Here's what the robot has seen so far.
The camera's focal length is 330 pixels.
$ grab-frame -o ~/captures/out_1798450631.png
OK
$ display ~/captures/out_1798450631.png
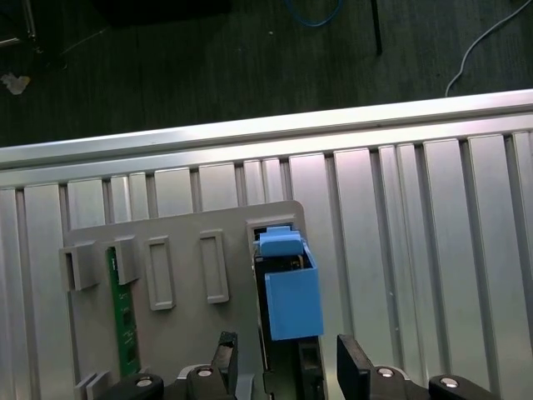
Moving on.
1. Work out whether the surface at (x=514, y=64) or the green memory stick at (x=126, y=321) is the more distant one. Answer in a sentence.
The surface at (x=514, y=64) is further.
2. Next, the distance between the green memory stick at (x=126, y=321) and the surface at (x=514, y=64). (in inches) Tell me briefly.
About 55.8 in, straight-line.
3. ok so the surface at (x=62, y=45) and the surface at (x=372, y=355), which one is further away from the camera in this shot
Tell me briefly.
The surface at (x=62, y=45), by depth.
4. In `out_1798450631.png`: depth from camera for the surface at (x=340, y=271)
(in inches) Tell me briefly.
Estimated at 11.3 in.
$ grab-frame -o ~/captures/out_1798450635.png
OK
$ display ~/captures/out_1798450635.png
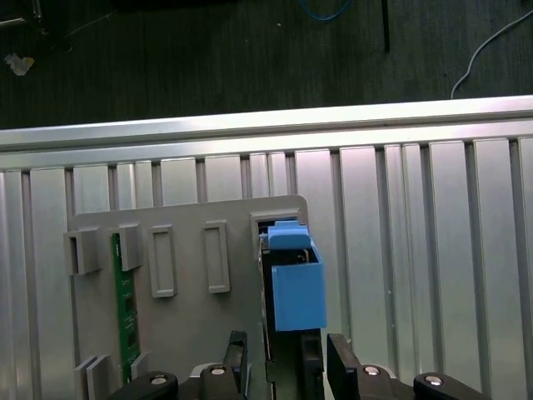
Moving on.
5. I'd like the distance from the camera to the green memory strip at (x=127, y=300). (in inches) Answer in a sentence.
Its depth is about 10.5 in.
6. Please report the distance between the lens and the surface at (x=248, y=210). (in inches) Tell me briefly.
11.0 in or so.
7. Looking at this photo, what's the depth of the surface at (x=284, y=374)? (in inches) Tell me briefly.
Somewhere near 5.4 in.
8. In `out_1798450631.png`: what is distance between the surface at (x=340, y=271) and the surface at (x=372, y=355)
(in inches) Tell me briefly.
~3.1 in
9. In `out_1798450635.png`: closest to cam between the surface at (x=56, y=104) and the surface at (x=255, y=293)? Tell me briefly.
Should be the surface at (x=255, y=293).
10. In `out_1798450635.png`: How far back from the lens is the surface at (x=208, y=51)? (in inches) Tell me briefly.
Around 43.7 in.
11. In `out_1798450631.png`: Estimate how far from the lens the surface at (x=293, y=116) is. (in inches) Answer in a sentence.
It's roughly 11.4 in from the lens.
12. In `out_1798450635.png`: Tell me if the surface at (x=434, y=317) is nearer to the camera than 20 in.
yep
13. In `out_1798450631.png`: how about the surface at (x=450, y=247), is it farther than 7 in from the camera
yep
